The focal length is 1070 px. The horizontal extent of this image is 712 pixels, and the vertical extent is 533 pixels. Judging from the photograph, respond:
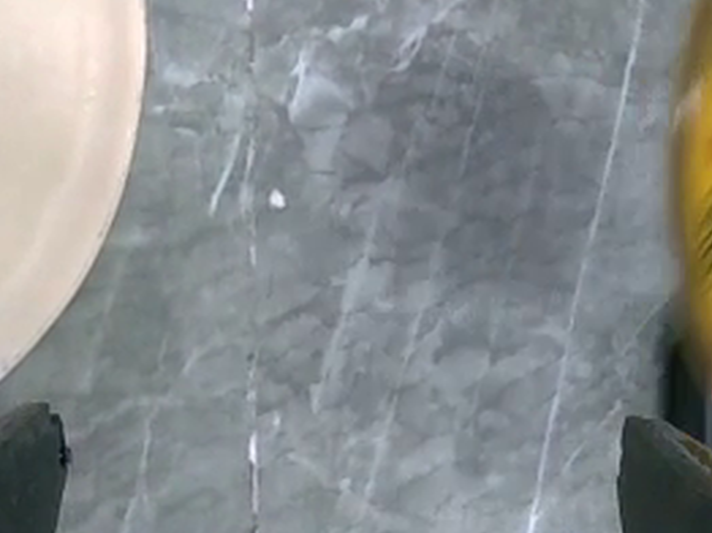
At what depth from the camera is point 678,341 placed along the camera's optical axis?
43.6cm

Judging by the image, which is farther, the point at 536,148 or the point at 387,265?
the point at 536,148

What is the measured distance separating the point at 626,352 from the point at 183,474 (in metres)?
0.206

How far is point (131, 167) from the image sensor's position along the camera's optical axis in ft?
0.877

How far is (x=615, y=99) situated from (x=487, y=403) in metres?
0.142

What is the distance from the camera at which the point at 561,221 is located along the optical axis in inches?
15.26

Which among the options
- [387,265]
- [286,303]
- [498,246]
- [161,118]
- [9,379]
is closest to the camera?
[9,379]

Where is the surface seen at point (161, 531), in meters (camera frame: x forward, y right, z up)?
(0.265, -0.048, -0.066)

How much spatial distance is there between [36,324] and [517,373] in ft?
0.603

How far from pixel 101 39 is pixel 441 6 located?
0.136 meters

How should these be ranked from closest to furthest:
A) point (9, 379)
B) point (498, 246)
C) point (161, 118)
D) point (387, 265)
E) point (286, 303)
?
point (9, 379) < point (161, 118) < point (286, 303) < point (387, 265) < point (498, 246)

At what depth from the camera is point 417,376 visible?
331 millimetres

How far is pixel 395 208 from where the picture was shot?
1.083ft

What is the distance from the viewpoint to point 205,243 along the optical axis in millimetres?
281

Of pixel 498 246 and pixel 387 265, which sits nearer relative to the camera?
pixel 387 265

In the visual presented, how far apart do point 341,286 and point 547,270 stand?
100 millimetres

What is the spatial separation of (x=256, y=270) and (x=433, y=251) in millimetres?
71

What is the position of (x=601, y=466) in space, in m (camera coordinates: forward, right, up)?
(0.394, 0.092, -0.075)

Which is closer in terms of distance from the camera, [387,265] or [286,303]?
[286,303]

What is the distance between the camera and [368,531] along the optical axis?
1.023 ft

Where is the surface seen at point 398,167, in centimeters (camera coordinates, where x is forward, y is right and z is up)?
(33.3, 1.3, 3.1)

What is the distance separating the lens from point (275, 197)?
29.8 centimetres

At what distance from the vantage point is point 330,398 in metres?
0.306
